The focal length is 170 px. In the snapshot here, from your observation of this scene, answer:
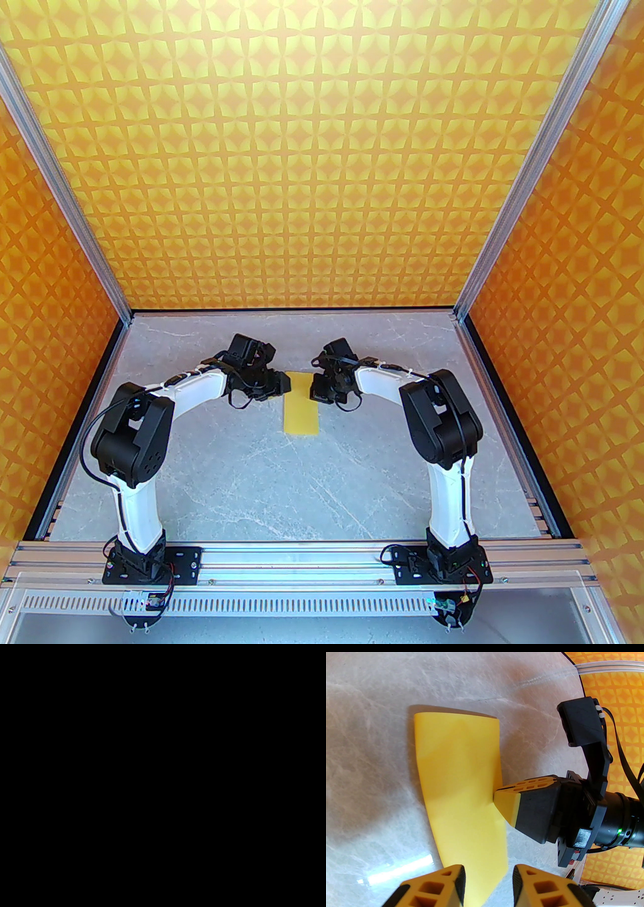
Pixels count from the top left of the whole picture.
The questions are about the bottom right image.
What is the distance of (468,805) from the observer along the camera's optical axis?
15.9cm

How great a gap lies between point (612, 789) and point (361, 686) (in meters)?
0.745

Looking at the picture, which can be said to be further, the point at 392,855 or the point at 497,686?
the point at 497,686

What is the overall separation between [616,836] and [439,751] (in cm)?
18.5

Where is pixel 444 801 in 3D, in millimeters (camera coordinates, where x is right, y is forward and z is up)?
(-34, 141, -13)

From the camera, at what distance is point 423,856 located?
133mm

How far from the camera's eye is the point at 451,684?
0.443ft

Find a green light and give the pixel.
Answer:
[620,830]

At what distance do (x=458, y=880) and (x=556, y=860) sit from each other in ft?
1.156

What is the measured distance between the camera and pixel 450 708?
5.43 inches

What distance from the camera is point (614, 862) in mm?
517

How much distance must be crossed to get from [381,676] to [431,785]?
0.349 ft

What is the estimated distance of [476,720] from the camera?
0.500 ft

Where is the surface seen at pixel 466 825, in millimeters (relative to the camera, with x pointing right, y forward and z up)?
(-18, 159, -39)

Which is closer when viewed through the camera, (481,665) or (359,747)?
(359,747)

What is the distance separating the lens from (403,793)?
0.391ft

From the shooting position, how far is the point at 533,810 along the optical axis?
5.65 inches

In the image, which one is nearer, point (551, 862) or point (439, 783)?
point (439, 783)
